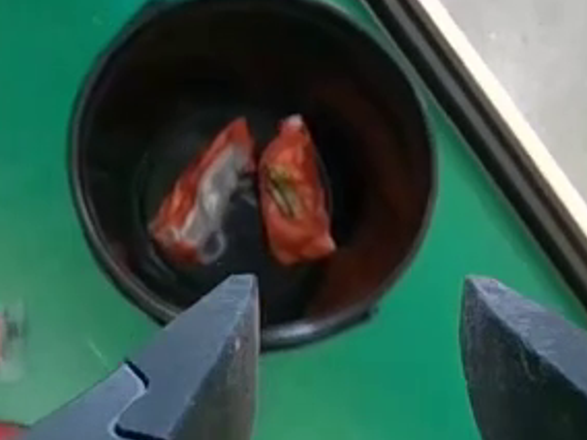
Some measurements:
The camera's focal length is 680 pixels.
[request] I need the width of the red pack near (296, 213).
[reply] I'd estimate 3.3 cm.
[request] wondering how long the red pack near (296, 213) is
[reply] I'd say 7.1 cm.
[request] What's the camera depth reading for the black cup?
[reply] Around 32.1 cm.
